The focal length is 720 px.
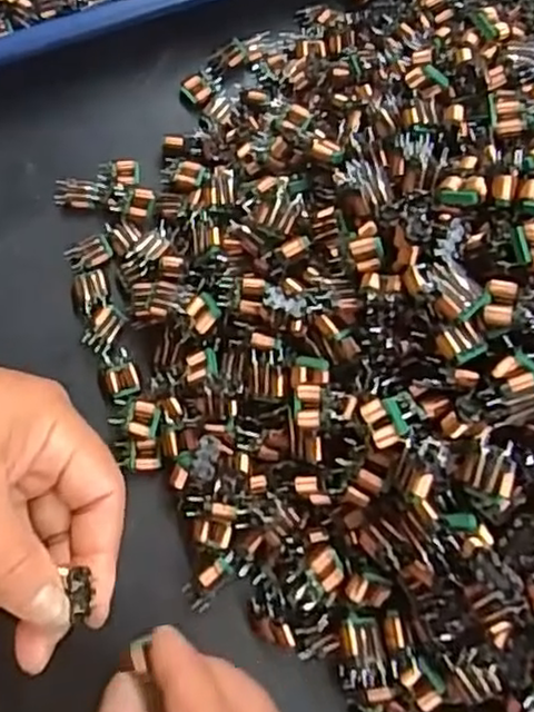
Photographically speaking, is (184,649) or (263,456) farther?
(263,456)

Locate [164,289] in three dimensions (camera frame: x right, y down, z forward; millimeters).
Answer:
(-44, -30, 303)

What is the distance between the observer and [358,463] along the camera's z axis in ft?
0.901

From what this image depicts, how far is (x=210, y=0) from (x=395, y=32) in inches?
3.72

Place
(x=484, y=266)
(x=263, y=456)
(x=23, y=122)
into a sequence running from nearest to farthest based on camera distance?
(x=484, y=266)
(x=263, y=456)
(x=23, y=122)

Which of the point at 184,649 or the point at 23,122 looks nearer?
the point at 184,649

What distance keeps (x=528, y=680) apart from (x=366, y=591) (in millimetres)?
56

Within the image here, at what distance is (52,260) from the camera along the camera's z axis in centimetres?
33.5

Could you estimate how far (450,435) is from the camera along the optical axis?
261 millimetres

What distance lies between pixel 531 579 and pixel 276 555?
3.95 inches

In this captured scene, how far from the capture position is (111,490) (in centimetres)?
27.5

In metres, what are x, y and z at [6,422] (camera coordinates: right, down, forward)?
(-0.090, 0.020, 0.254)

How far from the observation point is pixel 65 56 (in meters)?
0.327

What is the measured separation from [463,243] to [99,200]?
0.171m

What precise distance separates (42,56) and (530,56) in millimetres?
226

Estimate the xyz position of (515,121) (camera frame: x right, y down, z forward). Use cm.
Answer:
(9.4, -9.0, 26.6)

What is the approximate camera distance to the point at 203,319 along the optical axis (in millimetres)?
296

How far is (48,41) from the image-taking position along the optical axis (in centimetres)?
32.1

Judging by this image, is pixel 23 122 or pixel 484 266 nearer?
pixel 484 266

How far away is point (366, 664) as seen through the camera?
283 mm

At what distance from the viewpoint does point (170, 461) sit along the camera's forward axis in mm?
311

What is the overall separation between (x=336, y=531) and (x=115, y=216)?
0.535 ft

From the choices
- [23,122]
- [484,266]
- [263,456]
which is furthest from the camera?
[23,122]
